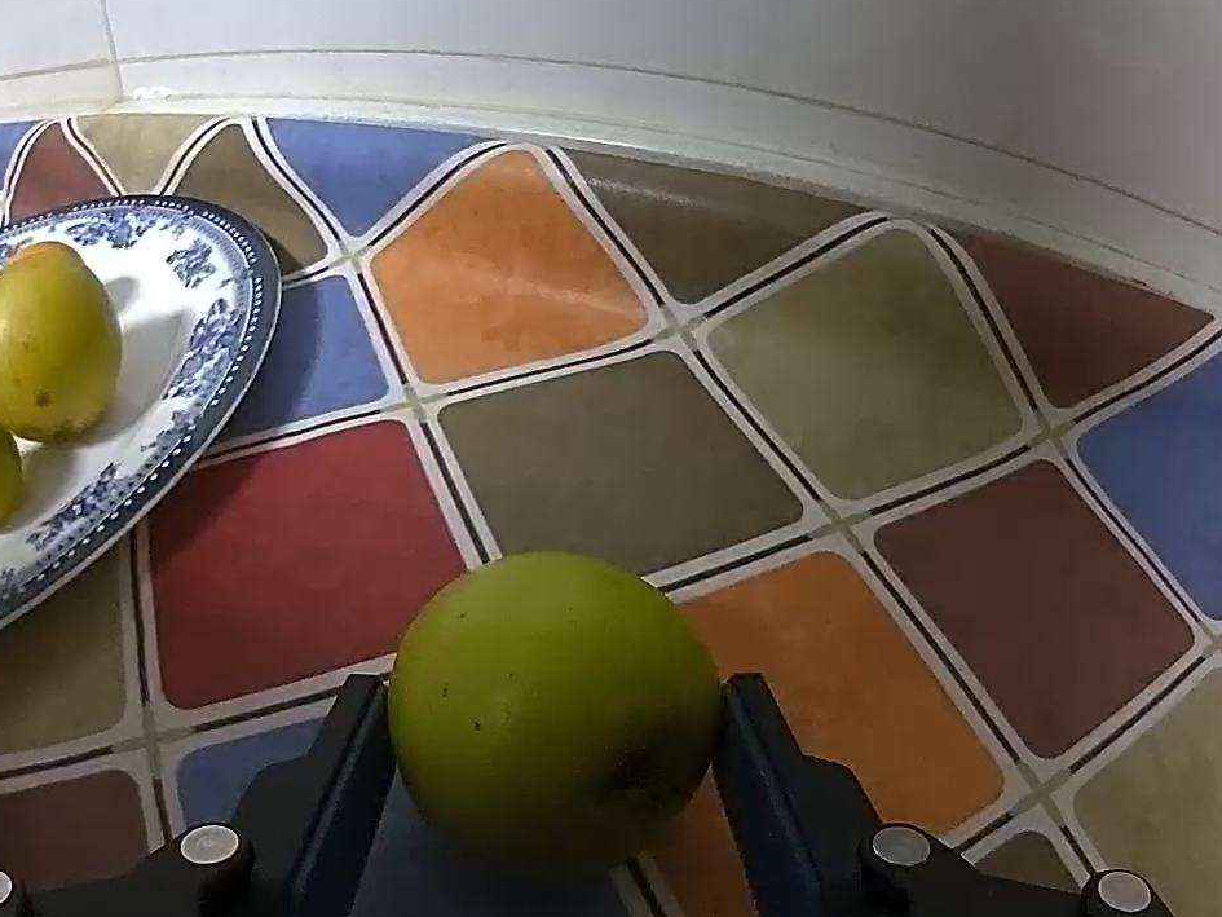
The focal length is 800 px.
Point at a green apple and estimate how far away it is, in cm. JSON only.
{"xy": [555, 727], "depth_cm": 9.6}
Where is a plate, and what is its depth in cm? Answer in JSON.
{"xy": [233, 286], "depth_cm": 22.0}
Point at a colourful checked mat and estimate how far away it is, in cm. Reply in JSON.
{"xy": [801, 362], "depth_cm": 20.4}
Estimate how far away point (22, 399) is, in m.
0.165
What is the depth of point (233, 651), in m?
0.150
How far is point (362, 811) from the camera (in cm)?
9.6
